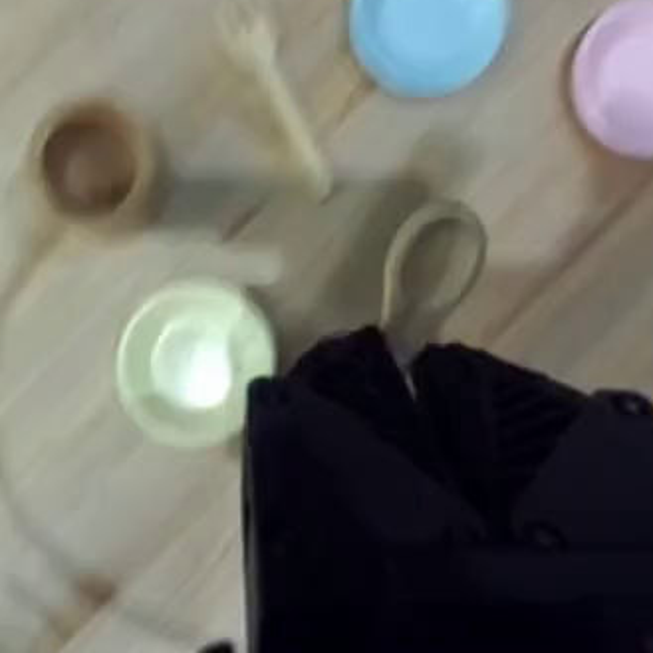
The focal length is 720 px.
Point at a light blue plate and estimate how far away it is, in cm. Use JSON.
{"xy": [429, 8], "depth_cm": 37.1}
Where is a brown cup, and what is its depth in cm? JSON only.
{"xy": [94, 159], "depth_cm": 33.4}
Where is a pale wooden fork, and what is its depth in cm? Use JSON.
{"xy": [249, 34], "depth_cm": 37.2}
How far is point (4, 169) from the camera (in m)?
0.376
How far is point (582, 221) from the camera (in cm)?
37.6
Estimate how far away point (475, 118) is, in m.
0.376
